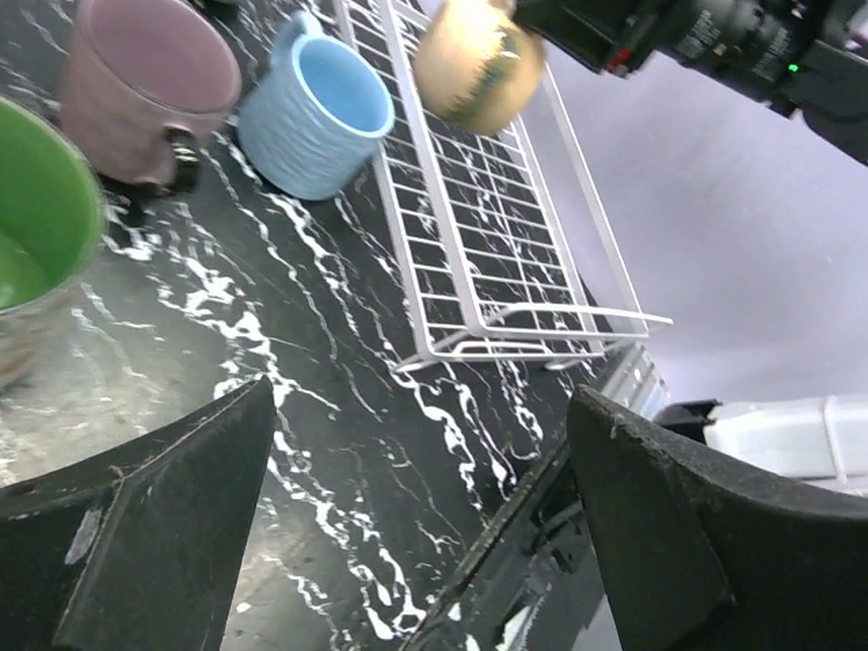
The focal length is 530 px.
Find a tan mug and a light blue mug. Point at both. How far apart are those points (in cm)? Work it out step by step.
Tan mug: at (478, 64), depth ≈ 39.8 cm
Light blue mug: at (318, 115), depth ≈ 37.5 cm
Offset across the image ≈ 12.5 cm
Depth offset = 39.8 − 37.5 = 2.3 cm
Straight-line distance = √(offset across the image² + depth offset²) = √(12.5² + 2.3²) = 12.7 cm
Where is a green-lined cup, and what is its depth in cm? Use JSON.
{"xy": [49, 190], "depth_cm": 23.6}
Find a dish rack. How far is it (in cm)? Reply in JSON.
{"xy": [492, 284], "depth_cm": 58.6}
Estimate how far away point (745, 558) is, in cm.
6.5
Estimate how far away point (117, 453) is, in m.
0.09
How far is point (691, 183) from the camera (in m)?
0.66
